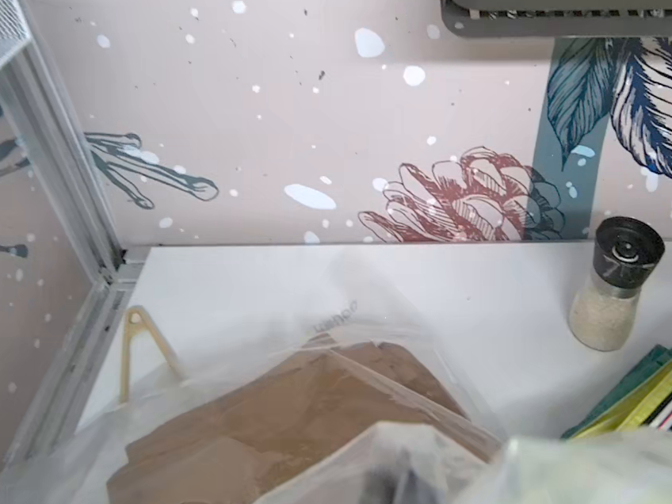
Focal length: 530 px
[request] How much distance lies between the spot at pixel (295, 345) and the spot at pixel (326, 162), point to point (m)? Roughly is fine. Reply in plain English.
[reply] Taking depth into account, the spot at pixel (295, 345) and the spot at pixel (326, 162) are 0.21 m apart.
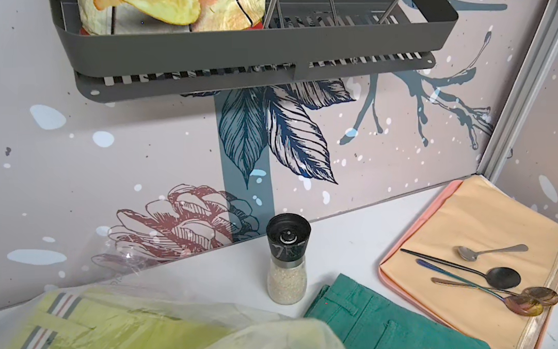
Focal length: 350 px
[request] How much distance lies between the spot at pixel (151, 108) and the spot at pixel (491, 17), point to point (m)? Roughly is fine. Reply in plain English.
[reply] Taking depth into account, the spot at pixel (151, 108) and the spot at pixel (491, 17) are 0.63 m apart.
